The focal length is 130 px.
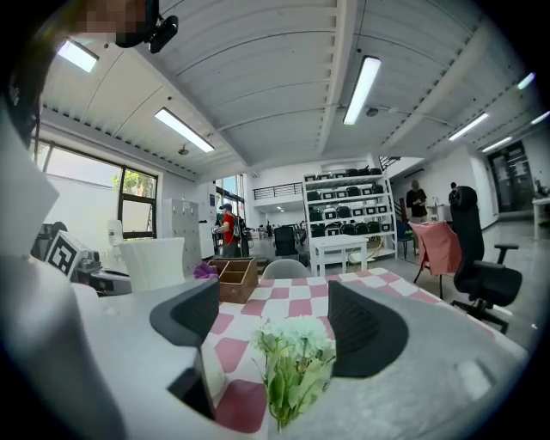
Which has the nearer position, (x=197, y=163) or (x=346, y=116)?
(x=346, y=116)

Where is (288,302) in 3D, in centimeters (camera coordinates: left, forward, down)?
(-5.0, 35.4, 26.2)

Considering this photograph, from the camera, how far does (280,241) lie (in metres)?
2.99

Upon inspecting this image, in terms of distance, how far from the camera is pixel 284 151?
3141 mm

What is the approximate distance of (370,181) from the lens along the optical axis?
8.835ft

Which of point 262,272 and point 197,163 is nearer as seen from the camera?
point 262,272

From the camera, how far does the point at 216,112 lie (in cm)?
164.4

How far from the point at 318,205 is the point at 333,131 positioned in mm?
1678

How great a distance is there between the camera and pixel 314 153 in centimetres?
308.6

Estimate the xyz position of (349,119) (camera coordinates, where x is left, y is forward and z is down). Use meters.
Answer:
(-1.197, 1.552, -1.504)

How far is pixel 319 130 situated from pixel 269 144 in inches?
45.37

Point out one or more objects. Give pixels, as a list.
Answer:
- flowers (292, 352)
- vase (152, 262)

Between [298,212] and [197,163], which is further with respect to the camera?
[298,212]

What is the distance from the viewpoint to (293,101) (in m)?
1.61

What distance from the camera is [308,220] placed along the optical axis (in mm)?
2520

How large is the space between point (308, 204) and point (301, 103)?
6.023 ft

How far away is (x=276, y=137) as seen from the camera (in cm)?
255.3

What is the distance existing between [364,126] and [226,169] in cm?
362.2
